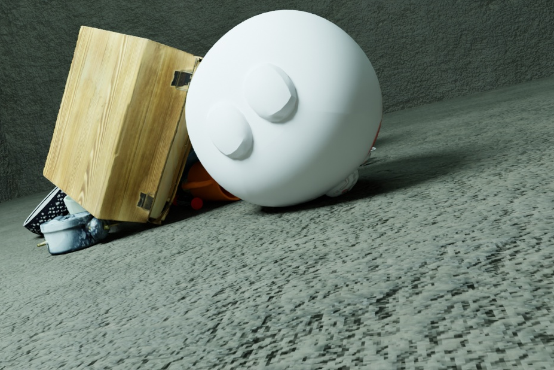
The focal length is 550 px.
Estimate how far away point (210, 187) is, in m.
0.924
